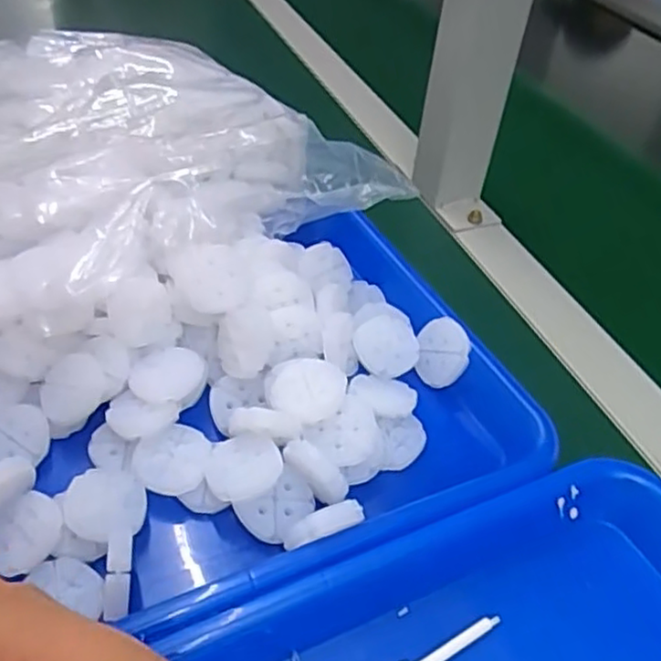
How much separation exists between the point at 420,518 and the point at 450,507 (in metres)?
0.016

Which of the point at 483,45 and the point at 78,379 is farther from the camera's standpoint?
the point at 483,45

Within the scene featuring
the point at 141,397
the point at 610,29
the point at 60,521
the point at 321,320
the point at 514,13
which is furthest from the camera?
the point at 610,29

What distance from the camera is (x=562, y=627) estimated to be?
295 millimetres

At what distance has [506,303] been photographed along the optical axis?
49.7 centimetres

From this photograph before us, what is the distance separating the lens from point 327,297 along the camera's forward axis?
387mm

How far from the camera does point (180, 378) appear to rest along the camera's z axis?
0.342m

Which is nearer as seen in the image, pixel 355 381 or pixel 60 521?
pixel 60 521

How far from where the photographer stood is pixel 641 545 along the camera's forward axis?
0.320 meters

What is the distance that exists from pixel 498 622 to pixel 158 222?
0.242 m

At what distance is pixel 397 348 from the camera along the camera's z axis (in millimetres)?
388

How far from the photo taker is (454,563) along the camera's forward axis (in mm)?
304

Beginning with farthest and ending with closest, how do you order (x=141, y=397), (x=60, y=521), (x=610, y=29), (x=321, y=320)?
(x=610, y=29) > (x=321, y=320) > (x=141, y=397) > (x=60, y=521)

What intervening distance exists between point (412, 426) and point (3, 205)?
0.851ft

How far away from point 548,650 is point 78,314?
0.266 metres

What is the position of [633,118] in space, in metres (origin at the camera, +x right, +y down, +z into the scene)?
(0.937, -0.662, 2.205)

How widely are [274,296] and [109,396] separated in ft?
0.340

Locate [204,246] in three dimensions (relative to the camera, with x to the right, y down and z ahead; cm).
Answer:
(-6.8, -4.4, 35.7)

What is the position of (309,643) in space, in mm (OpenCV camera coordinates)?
(-9, 129, 281)

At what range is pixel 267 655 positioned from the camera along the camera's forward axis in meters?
0.276

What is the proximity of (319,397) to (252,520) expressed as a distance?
6.6cm

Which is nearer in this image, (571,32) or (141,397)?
(141,397)

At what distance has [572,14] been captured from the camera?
76.51 inches
